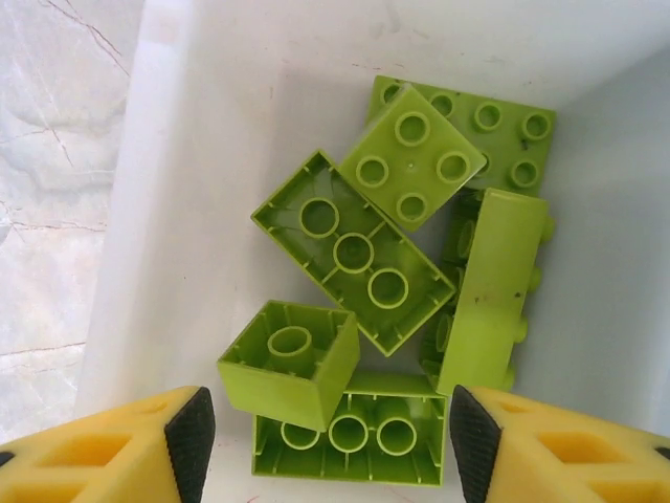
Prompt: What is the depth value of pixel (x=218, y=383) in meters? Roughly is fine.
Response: 0.16 m

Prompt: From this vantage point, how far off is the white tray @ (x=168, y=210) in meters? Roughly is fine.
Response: 0.16 m

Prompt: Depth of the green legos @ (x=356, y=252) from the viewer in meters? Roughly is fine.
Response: 0.13 m

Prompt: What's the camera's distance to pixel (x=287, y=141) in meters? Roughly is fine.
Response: 0.15 m

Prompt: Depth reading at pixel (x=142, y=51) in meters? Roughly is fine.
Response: 0.15 m

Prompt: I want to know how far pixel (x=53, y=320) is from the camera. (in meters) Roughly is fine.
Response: 0.16 m

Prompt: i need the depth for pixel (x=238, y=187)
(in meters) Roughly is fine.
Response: 0.16 m

